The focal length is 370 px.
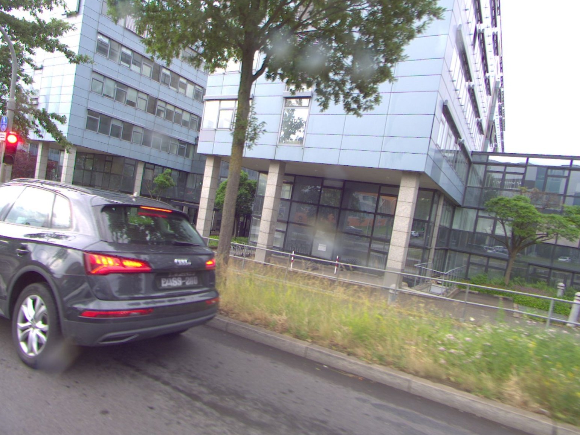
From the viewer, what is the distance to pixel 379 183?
24.1 metres

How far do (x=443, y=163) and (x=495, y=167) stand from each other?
11631 millimetres

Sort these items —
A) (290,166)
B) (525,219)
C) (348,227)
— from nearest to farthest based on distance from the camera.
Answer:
1. (525,219)
2. (290,166)
3. (348,227)

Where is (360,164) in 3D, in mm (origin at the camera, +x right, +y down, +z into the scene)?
(3360, -2449, 18277)

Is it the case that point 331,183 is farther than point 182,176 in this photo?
No

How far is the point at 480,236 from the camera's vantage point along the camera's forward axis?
29.3 metres

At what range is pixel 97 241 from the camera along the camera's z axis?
9.92ft

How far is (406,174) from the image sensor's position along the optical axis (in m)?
17.7

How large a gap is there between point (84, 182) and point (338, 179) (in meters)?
30.6

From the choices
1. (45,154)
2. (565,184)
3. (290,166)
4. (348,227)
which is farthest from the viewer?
(45,154)

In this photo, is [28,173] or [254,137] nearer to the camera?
[254,137]

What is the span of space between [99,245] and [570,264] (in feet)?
103

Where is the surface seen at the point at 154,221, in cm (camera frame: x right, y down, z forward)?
(-169, 5, 452)

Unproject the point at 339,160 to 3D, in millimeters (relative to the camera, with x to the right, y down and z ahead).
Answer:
(2419, -2748, 18825)

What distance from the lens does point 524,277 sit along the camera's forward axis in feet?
91.3

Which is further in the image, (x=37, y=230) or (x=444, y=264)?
(x=444, y=264)

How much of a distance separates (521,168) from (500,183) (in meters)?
6.04

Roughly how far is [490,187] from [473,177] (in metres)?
6.35

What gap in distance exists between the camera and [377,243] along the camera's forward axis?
95.7ft

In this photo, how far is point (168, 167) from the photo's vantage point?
41.8m

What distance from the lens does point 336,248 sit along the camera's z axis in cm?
2531

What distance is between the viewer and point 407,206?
1757 centimetres

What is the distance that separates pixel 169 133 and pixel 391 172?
99.0 ft
